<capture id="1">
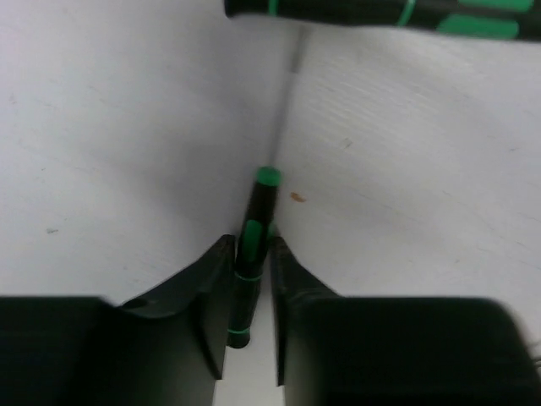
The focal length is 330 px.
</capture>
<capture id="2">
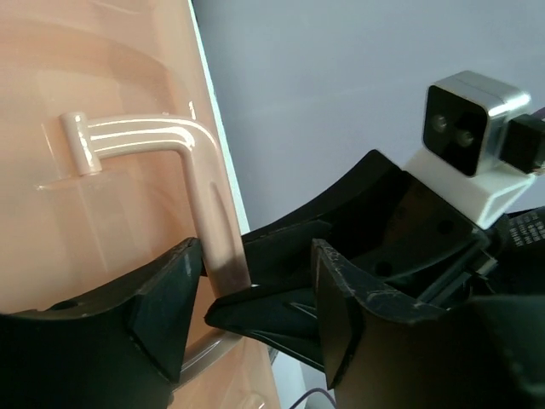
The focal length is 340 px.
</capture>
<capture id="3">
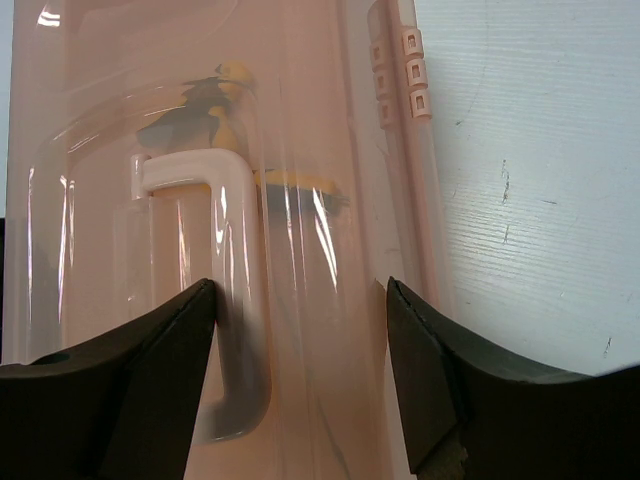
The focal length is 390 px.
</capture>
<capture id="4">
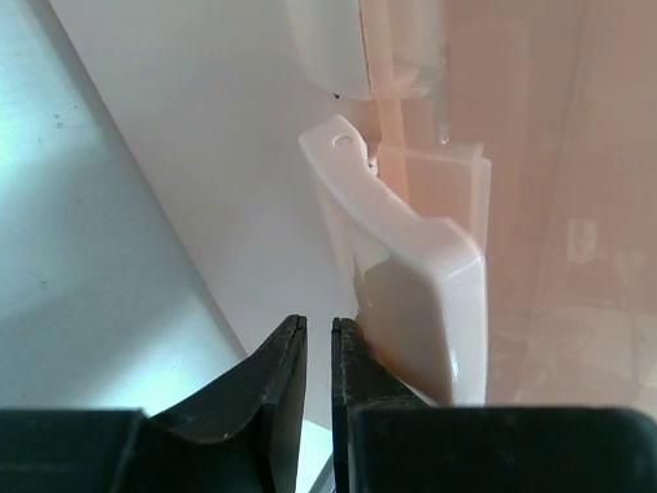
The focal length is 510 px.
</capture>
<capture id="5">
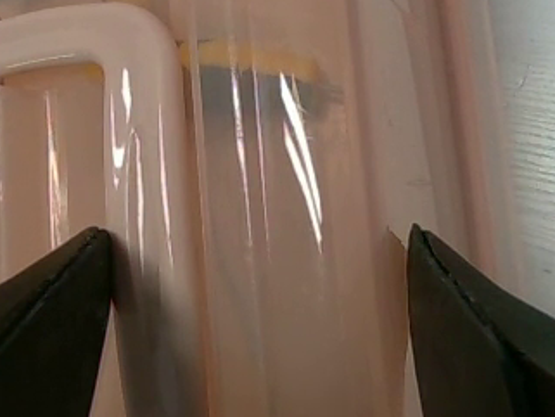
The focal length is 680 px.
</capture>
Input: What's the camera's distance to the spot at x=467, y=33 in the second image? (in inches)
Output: Roughly 19.6 inches
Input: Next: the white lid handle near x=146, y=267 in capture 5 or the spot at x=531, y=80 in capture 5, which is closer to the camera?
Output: The white lid handle near x=146, y=267 in capture 5
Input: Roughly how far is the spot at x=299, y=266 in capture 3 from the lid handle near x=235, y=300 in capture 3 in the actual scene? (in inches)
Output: Roughly 1.0 inches
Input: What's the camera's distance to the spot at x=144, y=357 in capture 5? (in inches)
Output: Roughly 5.2 inches
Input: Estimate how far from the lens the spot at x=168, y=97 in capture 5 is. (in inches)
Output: Roughly 5.6 inches
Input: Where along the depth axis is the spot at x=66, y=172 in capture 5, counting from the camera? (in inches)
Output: Roughly 6.2 inches
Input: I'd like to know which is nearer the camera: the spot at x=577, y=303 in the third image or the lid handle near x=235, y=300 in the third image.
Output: The lid handle near x=235, y=300 in the third image
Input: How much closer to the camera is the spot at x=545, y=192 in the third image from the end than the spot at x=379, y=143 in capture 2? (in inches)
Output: 12.1 inches
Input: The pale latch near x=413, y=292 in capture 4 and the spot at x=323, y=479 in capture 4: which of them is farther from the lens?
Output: The spot at x=323, y=479 in capture 4
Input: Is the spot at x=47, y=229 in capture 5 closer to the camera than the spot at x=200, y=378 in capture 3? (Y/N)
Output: N
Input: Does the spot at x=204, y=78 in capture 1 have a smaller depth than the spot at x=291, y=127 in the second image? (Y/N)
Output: Y
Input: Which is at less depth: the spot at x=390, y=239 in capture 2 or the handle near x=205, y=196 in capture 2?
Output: The handle near x=205, y=196 in capture 2
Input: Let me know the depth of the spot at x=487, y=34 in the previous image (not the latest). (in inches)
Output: Roughly 4.3 inches
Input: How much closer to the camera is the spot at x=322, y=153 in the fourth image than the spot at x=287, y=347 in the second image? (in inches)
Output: 2.4 inches
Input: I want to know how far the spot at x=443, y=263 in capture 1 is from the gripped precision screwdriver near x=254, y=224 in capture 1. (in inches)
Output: Roughly 3.4 inches
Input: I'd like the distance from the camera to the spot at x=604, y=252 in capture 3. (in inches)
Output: Roughly 10.7 inches
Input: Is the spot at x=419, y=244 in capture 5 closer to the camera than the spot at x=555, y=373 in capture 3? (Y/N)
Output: N
